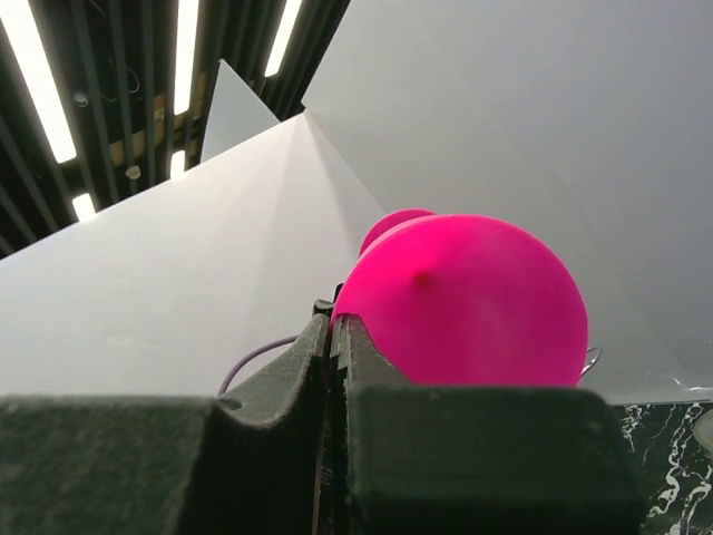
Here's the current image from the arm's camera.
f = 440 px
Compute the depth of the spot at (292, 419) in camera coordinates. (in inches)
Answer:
About 2.5 in
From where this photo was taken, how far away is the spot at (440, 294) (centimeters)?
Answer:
About 14.7 cm
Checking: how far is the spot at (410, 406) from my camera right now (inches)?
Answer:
About 1.4 in
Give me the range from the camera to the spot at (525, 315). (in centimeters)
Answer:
About 14.3 cm
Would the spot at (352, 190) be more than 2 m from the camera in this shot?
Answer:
No
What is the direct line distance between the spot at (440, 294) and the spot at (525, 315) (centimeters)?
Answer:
About 2.8 cm
